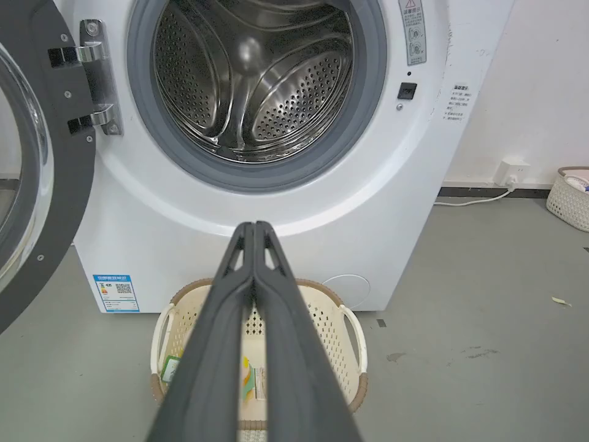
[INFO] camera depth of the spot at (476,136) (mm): 1070
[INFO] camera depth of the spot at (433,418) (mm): 541
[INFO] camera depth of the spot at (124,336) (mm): 577
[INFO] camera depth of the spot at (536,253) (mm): 968
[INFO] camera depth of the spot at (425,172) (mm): 482
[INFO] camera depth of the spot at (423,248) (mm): 928
